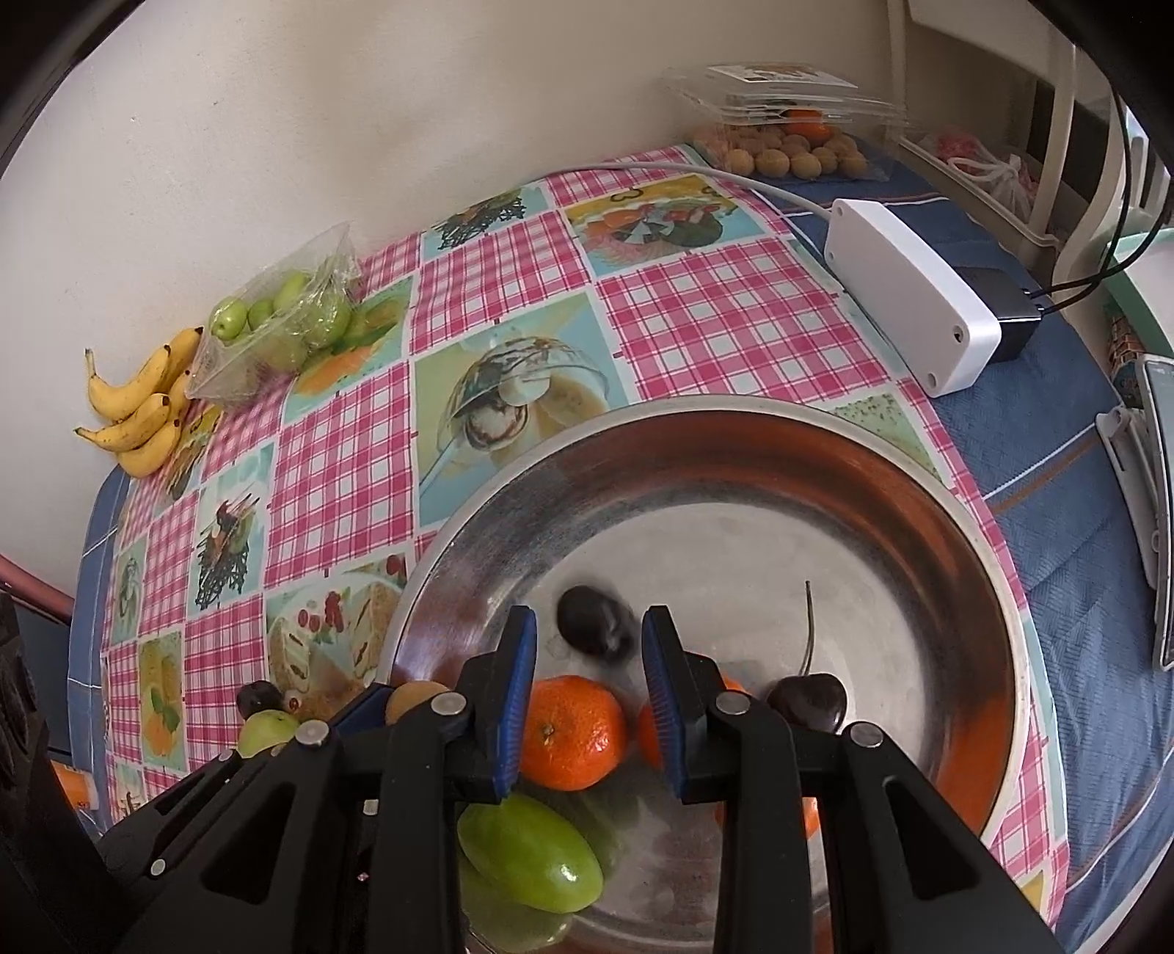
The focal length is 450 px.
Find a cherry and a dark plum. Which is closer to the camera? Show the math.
Cherry: at (808, 698), depth ≈ 12.2 cm
Dark plum: at (595, 621), depth ≈ 16.5 cm
Compare the depths: 12.2 < 16.5
Closer: cherry
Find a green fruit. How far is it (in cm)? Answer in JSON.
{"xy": [529, 852], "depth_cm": 11.3}
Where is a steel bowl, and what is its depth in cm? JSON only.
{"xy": [918, 529], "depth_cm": 12.9}
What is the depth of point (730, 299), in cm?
21.8
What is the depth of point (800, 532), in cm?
16.0
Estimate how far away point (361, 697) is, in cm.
12.7
